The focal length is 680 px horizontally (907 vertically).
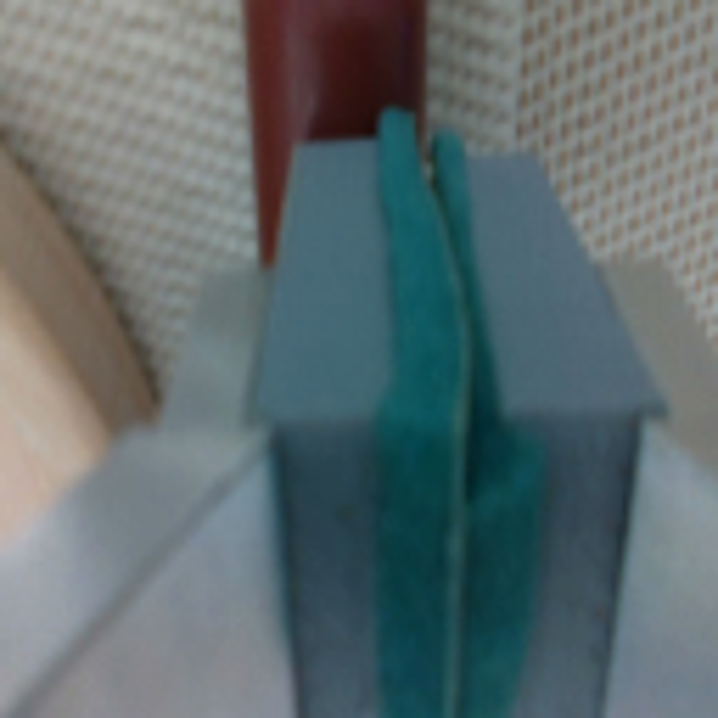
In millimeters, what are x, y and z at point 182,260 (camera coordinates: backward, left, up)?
(-84, 22, 10)

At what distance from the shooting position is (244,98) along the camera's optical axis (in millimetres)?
78

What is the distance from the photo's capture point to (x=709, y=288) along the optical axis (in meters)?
0.09

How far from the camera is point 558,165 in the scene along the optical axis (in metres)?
0.08

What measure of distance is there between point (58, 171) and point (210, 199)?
0.02 meters

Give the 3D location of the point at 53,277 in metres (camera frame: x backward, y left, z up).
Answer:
(-0.073, 0.032, 0.007)

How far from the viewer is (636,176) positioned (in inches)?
3.28

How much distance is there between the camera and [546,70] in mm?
78

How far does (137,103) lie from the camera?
0.255 ft

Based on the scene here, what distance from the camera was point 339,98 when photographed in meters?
0.08

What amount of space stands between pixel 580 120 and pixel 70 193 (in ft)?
0.20

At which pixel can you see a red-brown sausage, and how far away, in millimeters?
(333, 98), 78 millimeters

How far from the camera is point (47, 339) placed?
0.07m

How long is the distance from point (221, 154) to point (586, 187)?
4.4 cm

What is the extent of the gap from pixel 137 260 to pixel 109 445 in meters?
0.02
